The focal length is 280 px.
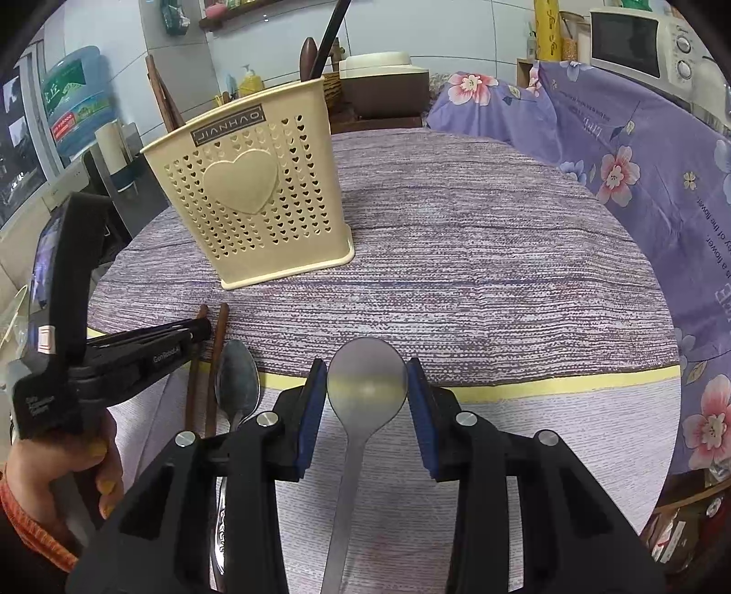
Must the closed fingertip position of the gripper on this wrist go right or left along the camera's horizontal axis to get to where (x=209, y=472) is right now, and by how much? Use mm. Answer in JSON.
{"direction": "left", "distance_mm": 47}

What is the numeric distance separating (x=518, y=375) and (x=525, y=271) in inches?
3.81

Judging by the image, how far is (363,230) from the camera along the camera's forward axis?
0.28 m

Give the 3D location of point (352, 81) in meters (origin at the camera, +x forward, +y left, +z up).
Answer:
(0.556, 0.036, 0.535)

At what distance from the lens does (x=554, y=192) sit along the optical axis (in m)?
0.29

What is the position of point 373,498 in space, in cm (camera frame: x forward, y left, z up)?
(12.1, -0.4, -10.9)

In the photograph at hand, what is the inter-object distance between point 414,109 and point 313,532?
81.0 centimetres

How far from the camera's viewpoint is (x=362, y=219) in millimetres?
292

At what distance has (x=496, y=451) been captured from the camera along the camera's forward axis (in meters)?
0.06

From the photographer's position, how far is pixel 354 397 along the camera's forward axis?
0.12 meters

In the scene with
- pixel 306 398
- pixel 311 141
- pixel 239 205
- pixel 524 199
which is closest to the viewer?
pixel 306 398

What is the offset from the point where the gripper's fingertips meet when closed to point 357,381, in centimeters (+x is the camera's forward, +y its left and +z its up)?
(-0.7, 0.5, -0.3)

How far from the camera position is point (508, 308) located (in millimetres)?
189

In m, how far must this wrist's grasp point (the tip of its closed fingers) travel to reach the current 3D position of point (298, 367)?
0.07

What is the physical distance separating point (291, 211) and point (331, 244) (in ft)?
0.15

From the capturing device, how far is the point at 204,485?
54mm

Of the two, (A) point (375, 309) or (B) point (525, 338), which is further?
(A) point (375, 309)

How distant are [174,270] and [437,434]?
0.35m

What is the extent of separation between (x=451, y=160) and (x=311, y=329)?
327 mm

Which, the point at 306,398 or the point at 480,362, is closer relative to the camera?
the point at 306,398

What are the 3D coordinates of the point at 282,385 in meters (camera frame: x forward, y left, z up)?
(0.176, 0.057, -0.061)

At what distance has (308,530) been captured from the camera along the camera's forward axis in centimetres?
11.0

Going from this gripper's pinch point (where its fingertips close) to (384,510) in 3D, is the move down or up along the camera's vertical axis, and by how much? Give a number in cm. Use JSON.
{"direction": "down", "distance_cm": 7.7}

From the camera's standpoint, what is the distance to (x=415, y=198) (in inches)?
12.08

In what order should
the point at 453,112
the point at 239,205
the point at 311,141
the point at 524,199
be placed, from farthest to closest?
the point at 453,112 > the point at 524,199 > the point at 239,205 > the point at 311,141

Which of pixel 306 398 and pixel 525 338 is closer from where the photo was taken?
pixel 306 398

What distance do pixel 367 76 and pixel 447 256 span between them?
57.8 centimetres
